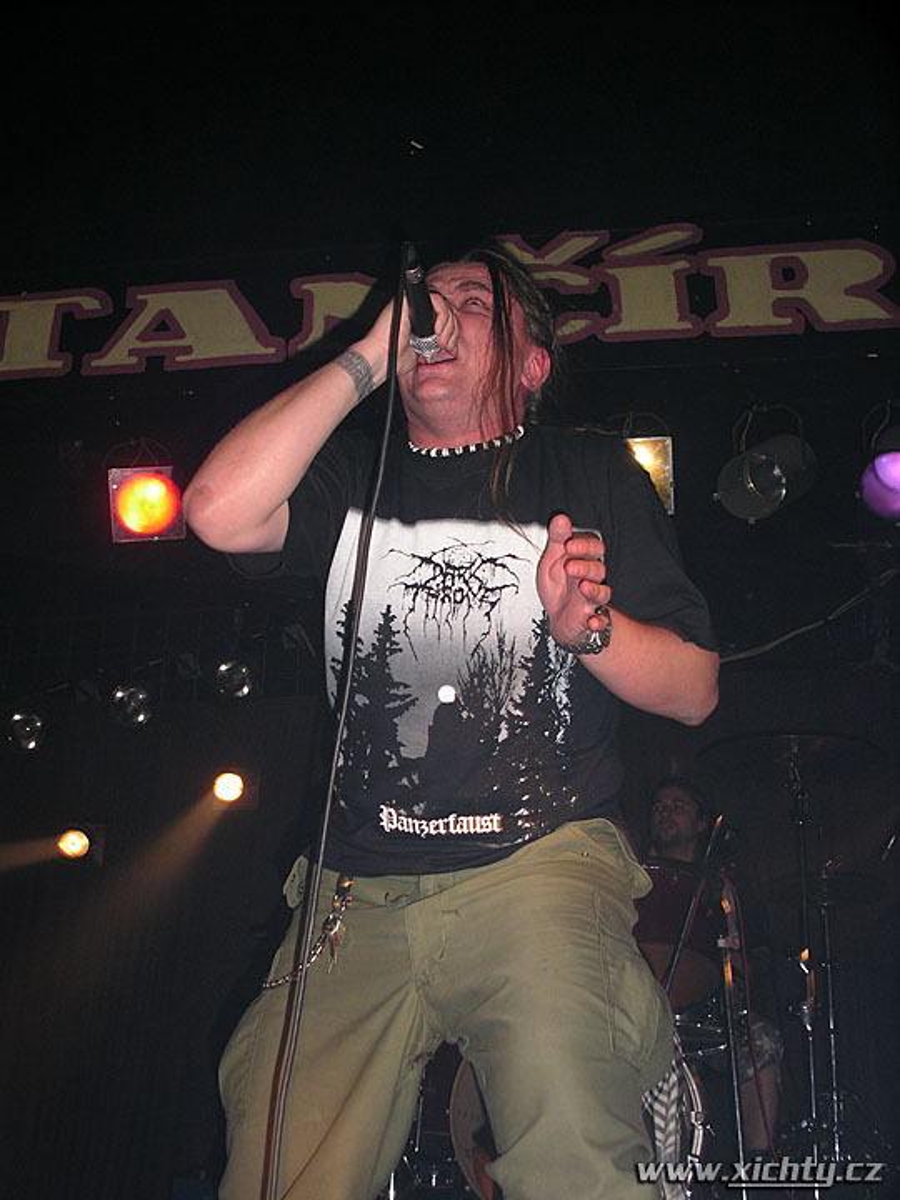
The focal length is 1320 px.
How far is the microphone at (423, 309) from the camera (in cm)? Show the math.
Edges: (413, 245), (425, 358)
Real span parallel to the image plane ≈ 14.3 cm
Apparent span = sqrt((425 - 413)^2 + (358 - 245)^2) = 114 px
Distance = focal length * real span / apparent span = 1320 * 14.3 / 114 = 165.6 cm
